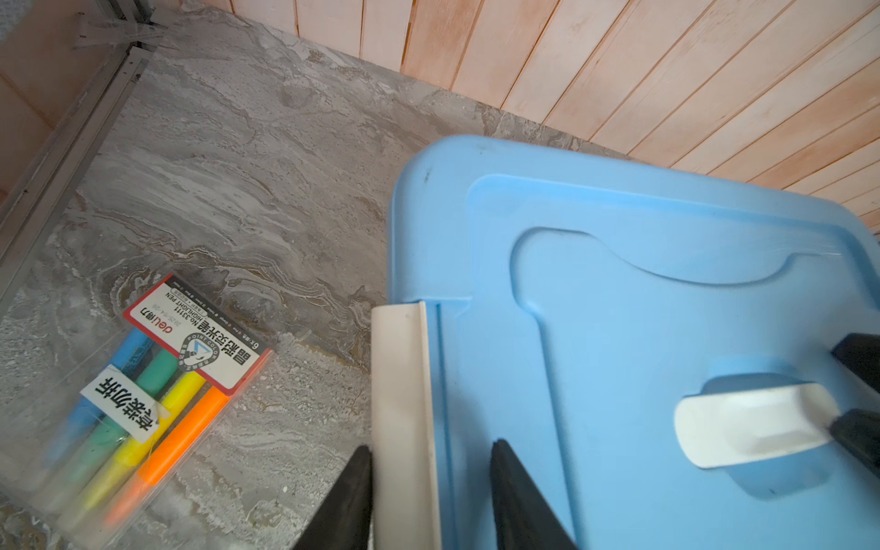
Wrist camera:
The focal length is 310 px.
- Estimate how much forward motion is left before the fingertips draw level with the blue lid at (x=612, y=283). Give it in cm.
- 5.5 centimetres more.
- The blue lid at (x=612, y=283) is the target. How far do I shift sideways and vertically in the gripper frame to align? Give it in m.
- Move the gripper 0.079 metres right and 0.029 metres up.
